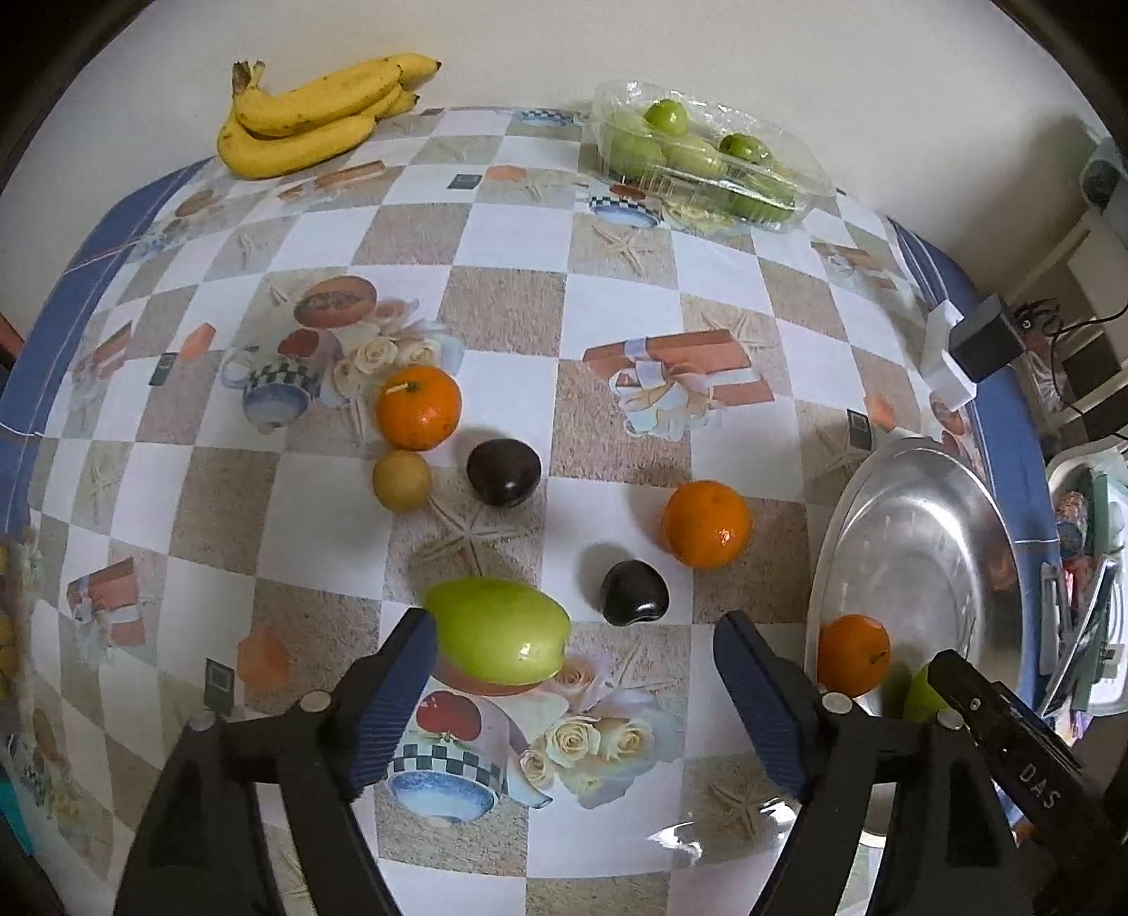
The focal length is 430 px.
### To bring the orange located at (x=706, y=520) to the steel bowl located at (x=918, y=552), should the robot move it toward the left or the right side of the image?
right

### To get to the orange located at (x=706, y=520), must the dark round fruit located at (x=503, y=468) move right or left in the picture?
right

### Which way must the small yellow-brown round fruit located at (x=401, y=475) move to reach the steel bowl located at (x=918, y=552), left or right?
right

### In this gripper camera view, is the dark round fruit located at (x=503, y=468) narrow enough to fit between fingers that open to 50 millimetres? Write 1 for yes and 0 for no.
1

